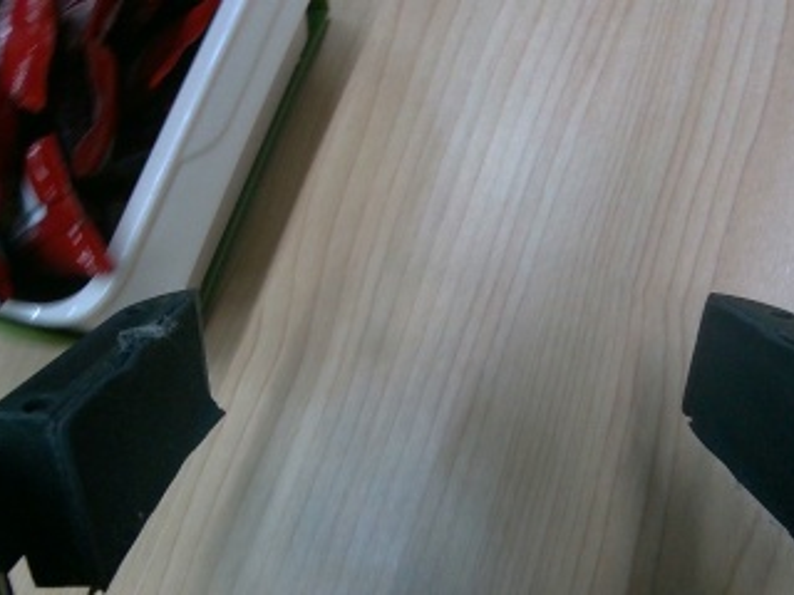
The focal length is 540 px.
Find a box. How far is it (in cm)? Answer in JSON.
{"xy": [251, 53], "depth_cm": 13.9}
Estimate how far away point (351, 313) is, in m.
0.162
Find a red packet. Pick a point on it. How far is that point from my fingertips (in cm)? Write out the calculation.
Where the fingertips would meet: at (443, 333), depth ~ 11.4 cm
Red packet: at (58, 236), depth ~ 11.5 cm
Ahead = object depth - fingertip depth = 11.5 - 11.4 = 0.1 cm
Right of the fingertips ~ -8.3 cm
Down from the fingertips ~ -2.1 cm
Distance = sqrt(ahead**2 + right**2 + down**2) = sqrt(0.1**2 + (-8.3)**2 + (-2.1)**2) = 8.6 cm
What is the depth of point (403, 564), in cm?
13.4
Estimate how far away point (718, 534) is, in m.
0.110
